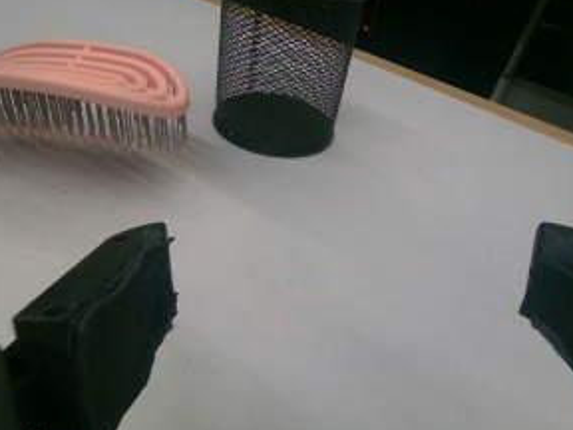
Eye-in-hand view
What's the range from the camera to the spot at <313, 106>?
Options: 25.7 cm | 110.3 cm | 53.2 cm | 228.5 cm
25.7 cm
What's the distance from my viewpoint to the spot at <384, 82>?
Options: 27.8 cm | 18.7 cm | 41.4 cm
41.4 cm
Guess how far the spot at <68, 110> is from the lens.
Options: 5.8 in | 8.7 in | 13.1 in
8.7 in
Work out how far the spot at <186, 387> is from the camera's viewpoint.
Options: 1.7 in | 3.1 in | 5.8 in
5.8 in
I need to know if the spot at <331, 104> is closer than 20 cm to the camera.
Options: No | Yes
No
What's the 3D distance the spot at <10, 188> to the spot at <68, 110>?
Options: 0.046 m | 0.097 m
0.046 m
